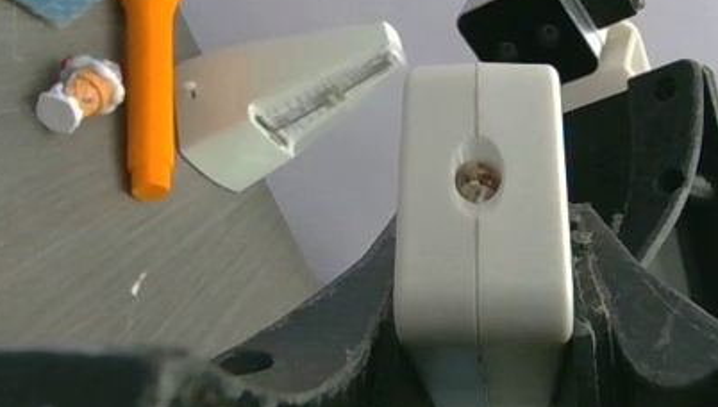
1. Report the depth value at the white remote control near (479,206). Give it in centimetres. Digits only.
9.2
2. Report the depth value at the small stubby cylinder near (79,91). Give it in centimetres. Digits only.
54.5
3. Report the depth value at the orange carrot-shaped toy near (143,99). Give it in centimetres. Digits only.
62.2
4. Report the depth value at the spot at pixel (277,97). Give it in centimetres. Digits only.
69.5
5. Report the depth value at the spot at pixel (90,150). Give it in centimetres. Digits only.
58.1
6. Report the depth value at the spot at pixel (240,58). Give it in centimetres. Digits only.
71.5
